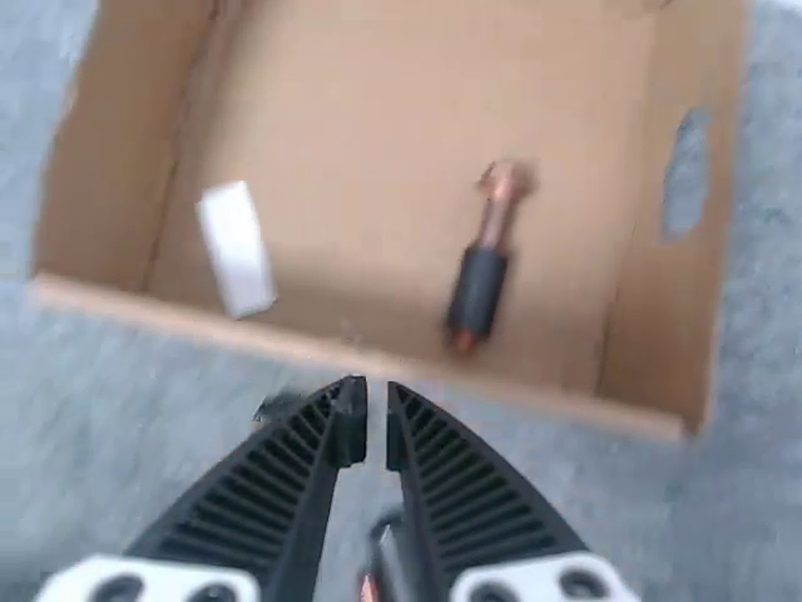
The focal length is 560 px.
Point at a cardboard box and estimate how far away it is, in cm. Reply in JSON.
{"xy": [360, 113], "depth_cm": 23.5}
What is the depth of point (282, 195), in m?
0.228
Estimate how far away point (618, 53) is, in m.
0.245
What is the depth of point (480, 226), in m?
0.230
